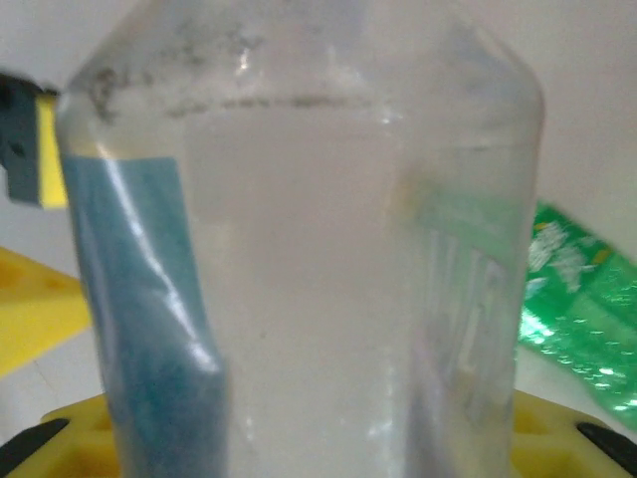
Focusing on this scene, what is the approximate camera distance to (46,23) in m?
0.347

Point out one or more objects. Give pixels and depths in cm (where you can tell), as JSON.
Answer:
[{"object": "green bottle", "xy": [577, 308], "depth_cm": 15.7}, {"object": "clear blue-labelled bottle", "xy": [299, 278]}]

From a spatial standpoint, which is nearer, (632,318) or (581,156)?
(632,318)

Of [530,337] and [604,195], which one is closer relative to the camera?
[530,337]

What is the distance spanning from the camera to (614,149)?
0.214m

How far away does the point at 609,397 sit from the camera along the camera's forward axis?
15.8 cm

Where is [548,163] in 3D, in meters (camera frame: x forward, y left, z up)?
(0.222, -0.133, 0.043)

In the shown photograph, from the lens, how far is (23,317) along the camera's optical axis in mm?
111

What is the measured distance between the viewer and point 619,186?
0.211 metres

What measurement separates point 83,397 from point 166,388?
0.257 m

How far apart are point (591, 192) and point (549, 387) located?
0.356ft

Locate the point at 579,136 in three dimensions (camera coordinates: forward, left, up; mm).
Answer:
(220, -149, 58)

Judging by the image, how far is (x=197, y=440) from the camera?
0.063 meters

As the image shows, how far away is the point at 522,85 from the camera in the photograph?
0.231 metres

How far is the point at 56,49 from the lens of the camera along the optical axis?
1.108 feet

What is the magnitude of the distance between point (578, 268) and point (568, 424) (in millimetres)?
117

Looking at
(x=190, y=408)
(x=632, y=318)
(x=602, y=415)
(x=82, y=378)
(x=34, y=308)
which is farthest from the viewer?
(x=82, y=378)

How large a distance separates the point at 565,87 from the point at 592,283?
0.132m
